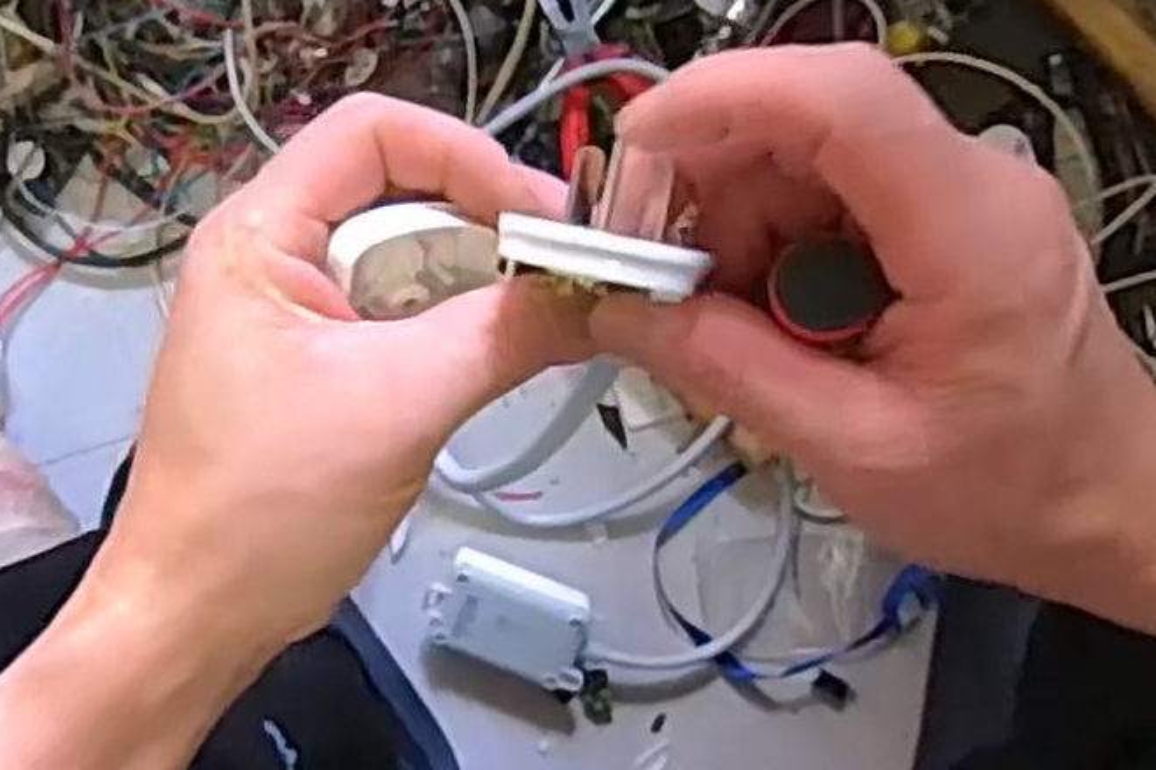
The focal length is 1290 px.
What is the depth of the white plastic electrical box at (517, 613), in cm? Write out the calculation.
Opposite edges: (429, 588), (585, 651)
True span ≈ 9.4 cm
Span in the image = √((585 − 429)² + (651 − 588)²) = 168 px
Depth = focal length × true span / span in the image = 1290 × 9.4 / 168 = 72.2 cm
